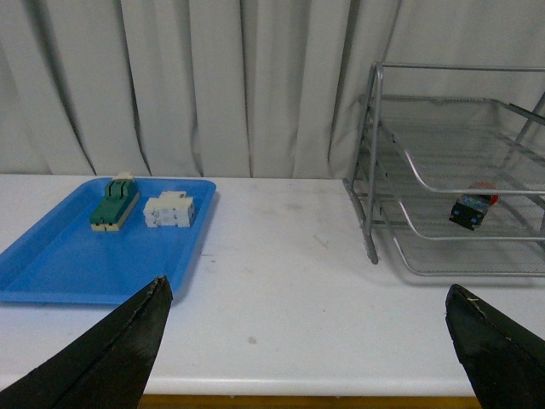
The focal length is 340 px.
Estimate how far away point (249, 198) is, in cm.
68.9
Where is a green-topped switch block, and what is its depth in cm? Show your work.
Pixel: (114, 204)
Edge pixels: (102, 199), (129, 212)
Apparent size = √((129 − 102)² + (212 − 199)²) = 30 px
Physical size ≈ 5.3 cm
Depth = focal length × physical size ÷ apparent size = 340 × 5.3 ÷ 30 = 60.1 cm
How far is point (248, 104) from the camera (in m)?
0.673
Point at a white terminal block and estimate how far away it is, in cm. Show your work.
Pixel: (169, 210)
Edge pixels: (144, 209), (194, 209)
Apparent size = 194 − 144 = 50 px
Physical size ≈ 8.4 cm
Depth = focal length × physical size ÷ apparent size = 340 × 8.4 ÷ 50 = 57.1 cm
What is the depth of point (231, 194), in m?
0.706
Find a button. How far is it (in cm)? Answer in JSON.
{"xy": [473, 207], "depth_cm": 49.0}
